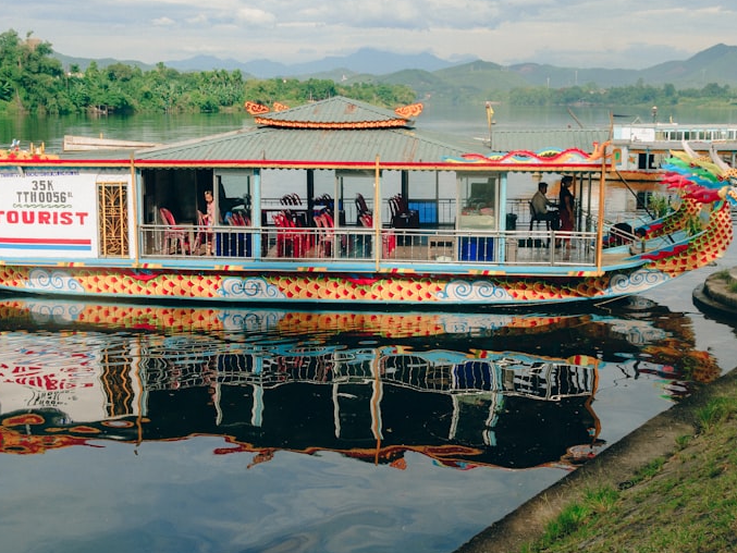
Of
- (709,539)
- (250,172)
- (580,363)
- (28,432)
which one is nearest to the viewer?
(709,539)

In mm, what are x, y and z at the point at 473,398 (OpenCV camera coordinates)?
(1441, 1686, 11705)

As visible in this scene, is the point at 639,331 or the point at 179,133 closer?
the point at 639,331

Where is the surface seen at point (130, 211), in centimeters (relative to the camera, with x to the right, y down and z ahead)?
(-448, -122, 1595)

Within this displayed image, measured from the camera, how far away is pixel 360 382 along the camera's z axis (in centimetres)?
1243

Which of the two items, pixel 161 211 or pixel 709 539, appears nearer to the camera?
pixel 709 539

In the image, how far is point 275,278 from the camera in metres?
15.9

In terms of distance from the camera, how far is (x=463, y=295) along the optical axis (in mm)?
15562

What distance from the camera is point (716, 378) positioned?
39.5 ft

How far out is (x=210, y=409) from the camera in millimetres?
11392

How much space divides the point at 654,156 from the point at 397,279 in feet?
102

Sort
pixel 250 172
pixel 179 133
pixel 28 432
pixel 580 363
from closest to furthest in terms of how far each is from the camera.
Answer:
pixel 28 432, pixel 580 363, pixel 250 172, pixel 179 133

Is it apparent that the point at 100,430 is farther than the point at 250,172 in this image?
No

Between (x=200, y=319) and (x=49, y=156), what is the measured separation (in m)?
4.34

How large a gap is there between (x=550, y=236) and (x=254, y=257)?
544 cm

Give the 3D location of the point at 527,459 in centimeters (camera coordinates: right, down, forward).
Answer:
(181, 208, 966)

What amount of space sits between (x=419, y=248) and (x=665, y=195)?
66.4 feet

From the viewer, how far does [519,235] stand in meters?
15.1

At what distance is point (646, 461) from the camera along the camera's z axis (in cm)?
857

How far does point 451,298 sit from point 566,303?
2274 millimetres

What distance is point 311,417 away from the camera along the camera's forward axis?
11.1 m

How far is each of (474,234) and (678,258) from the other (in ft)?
12.3

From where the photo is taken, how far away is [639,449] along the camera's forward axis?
890 centimetres
